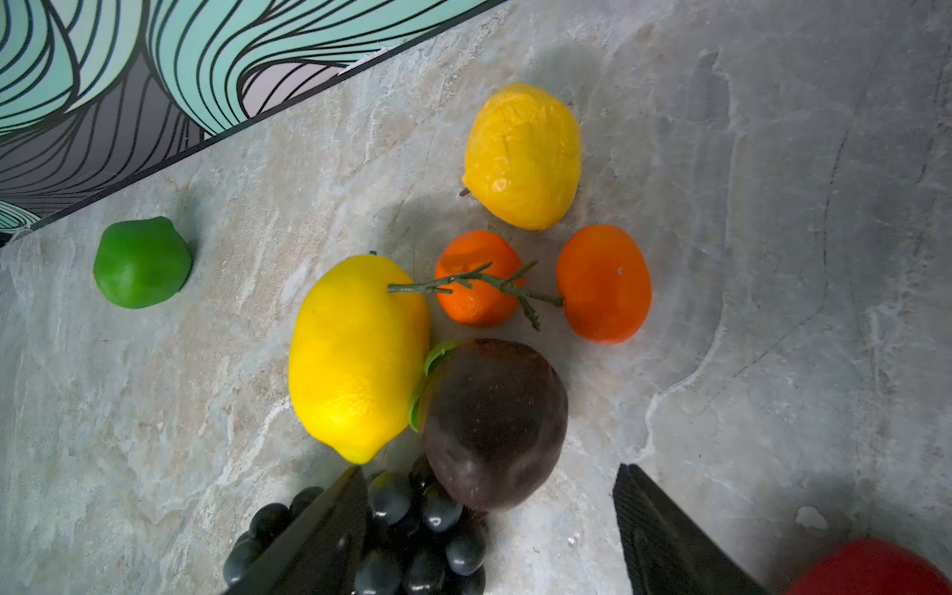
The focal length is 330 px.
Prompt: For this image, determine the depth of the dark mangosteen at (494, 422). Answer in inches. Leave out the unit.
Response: 4.4

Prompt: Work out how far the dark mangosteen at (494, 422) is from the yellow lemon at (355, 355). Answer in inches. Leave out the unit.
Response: 2.7

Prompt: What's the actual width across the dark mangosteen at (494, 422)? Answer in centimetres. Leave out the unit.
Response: 5.4

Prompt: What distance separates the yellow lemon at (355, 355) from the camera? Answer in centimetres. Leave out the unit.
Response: 14.4

